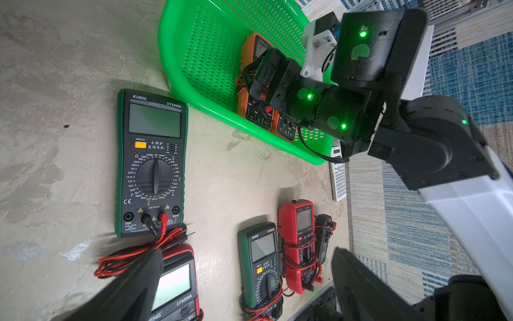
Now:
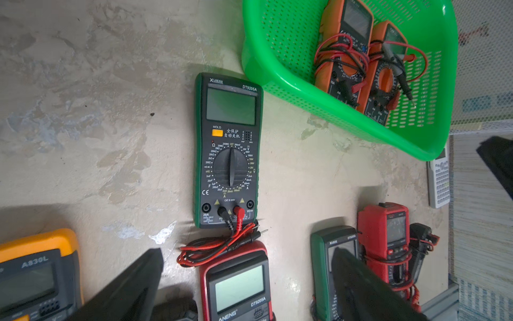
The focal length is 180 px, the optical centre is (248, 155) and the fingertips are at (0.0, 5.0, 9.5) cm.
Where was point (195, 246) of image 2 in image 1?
[115, 255]
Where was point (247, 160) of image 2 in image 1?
[172, 170]
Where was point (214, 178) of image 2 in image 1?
[138, 187]
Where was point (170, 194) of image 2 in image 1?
[87, 207]
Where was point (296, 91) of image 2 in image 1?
[213, 113]
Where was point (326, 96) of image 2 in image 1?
[240, 118]
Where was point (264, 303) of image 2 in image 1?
[190, 300]
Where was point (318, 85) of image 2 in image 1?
[238, 105]
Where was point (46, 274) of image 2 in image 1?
out of view
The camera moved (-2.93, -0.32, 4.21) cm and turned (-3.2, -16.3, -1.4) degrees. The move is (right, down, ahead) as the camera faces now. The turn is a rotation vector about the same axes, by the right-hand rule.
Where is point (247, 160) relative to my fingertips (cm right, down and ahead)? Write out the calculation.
Match in image 1: (172, 170)
Lens distortion: small
Without the rotation = (172, 170) rotated by (3.2, 16.3, 1.4) degrees = (227, 158)
Shift in x = 227 - 247 = -20 px
Pixels from centre = 227 - 248 = -21 px
Depth = (focal length × move right - pixels from centre × move ahead) / shift = (180 × (-2.93) - (-21) × 4.21) / (-20) = (-527.4 - (-88.41)) / (-20) = -438.99 / (-20) = 21.9 cm
Right of the camera = (x - centre x) × depth / focal length = (247 - 248) × 21.9 / 180 = -0.1 cm
Down from the camera = (y - centre y) × depth / focal length = (160 - 155) × 21.9 / 180 = 0.6 cm
From the fingertips = (right, down, depth) - fingertips = (-0.1, 0.6, 21.9) - (0.0, 5.0, 9.5) = (-0.1, -4.4, 12.4) cm
Is that point where the fingertips would close? no
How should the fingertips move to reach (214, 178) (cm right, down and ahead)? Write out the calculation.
Match in image 1: (138, 187)
Lens distortion: small
Without the rotation = (138, 187) rotated by (3.2, 16.3, 1.4) degrees = (199, 172)
Shift in x = 199 - 214 = -15 px
Pixels from centre = 199 - 248 = -49 px
Depth = (focal length × move right - pixels from centre × move ahead) / shift = (180 × (-2.93) - (-49) × 4.21) / (-15) = (-527.4 - (-206.29)) / (-15) = -321.11 / (-15) = 21.4 cm
Right of the camera ≈ -3.9 cm
Down from the camera ≈ 2.5 cm
From the fingertips = (right, down, depth) - fingertips = (-3.9, 2.5, 21.4) - (0.0, 5.0, 9.5) = (-3.9, -2.5, 11.9) cm
Is that point where the fingertips would close? no
